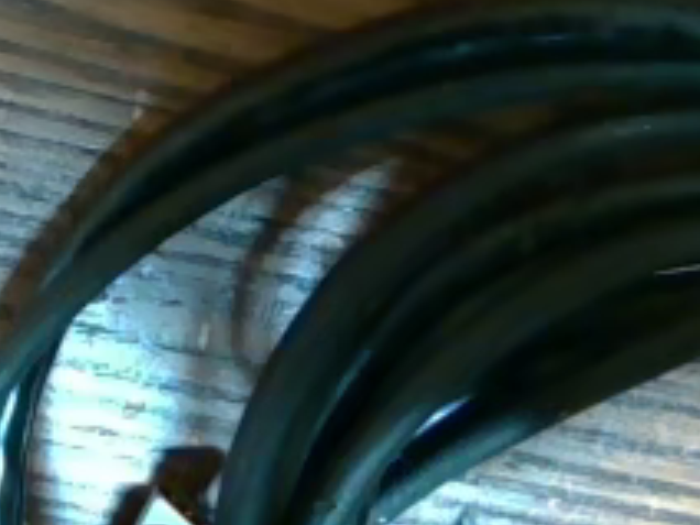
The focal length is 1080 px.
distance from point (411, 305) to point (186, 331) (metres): 0.02
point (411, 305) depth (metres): 0.09
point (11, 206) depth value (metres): 0.09
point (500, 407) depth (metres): 0.09
